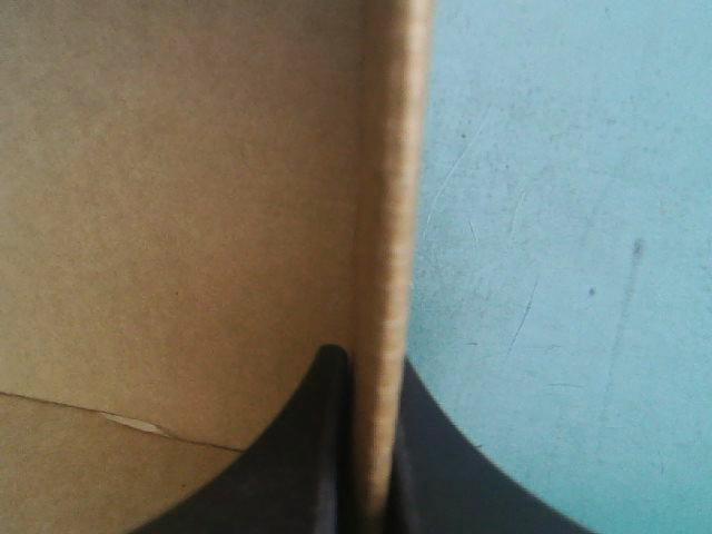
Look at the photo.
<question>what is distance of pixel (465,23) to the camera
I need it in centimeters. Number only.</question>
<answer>33.1</answer>
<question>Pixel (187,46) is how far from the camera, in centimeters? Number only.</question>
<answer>15.6</answer>
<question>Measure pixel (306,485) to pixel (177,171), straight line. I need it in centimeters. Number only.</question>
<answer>12.0</answer>
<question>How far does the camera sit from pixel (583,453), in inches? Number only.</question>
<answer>12.1</answer>
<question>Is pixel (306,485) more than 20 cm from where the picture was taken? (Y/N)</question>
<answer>N</answer>
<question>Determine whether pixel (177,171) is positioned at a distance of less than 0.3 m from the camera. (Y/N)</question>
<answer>Y</answer>
